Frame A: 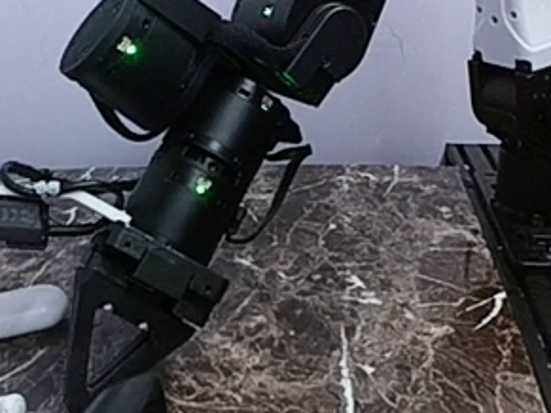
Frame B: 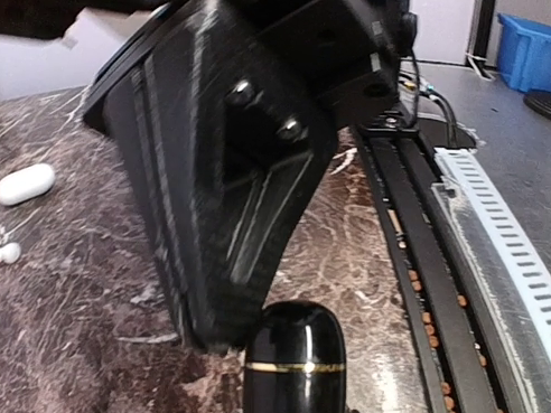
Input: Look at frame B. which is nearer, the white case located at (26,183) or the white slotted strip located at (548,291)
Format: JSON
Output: {"result": "white slotted strip"}
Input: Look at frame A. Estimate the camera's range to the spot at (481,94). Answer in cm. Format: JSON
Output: {"result_cm": 50.1}
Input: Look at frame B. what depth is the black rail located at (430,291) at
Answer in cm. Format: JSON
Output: {"result_cm": 23.9}
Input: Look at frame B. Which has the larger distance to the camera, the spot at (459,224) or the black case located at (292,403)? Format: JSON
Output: {"result": "spot at (459,224)"}
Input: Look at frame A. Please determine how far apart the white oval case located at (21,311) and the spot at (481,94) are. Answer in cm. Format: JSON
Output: {"result_cm": 38.4}
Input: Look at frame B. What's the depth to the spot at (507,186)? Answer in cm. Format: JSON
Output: {"result_cm": 33.0}
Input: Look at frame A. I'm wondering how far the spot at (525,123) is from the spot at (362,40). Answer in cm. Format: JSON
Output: {"result_cm": 19.1}
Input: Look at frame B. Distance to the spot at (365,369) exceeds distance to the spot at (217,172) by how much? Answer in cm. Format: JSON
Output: {"result_cm": 11.1}
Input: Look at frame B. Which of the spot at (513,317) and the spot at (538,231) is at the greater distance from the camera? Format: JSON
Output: {"result": "spot at (538,231)"}
